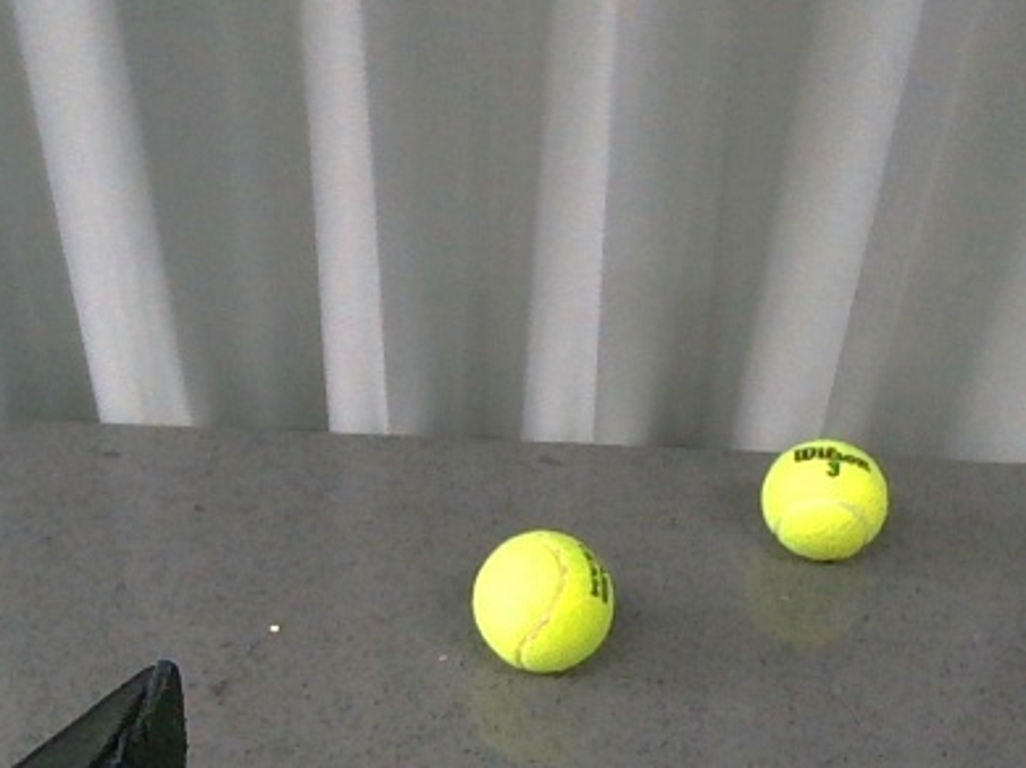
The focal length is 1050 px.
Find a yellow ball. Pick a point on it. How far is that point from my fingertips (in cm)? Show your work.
Where the fingertips would meet: at (601, 710), depth: about 10.2 cm
Yellow ball: at (543, 603), depth: about 48.0 cm
Ahead = object depth - fingertip depth = 48.0 - 10.2 = 37.8 cm
Right of the fingertips: about 0.7 cm
Down from the fingertips: about 3.1 cm
Straight-line distance = sqrt(ahead^2 + right^2 + down^2) = sqrt(37.8^2 + 0.7^2 + 3.1^2) = 37.9 cm
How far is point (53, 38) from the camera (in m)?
0.571
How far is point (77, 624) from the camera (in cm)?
52.7
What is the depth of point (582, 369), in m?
0.679
